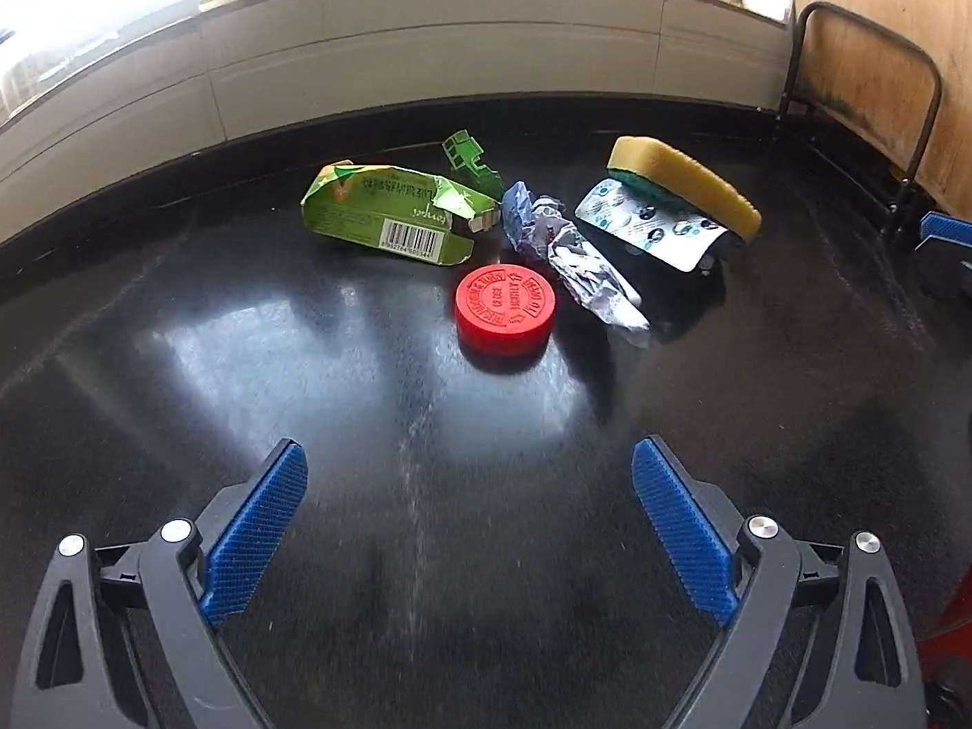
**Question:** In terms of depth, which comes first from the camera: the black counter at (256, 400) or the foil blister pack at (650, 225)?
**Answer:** The black counter.

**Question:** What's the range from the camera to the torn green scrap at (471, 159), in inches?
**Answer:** The camera is 11.2 in from the torn green scrap at (471, 159).

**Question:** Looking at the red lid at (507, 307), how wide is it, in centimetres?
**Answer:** I'd estimate 4.9 cm.

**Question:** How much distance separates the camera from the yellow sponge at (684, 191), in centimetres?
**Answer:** About 21.1 cm.

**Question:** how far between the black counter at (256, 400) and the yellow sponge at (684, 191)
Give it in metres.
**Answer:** It's about 0.256 m.

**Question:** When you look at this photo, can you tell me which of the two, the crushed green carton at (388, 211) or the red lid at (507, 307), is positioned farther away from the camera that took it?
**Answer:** The crushed green carton is the farther one.

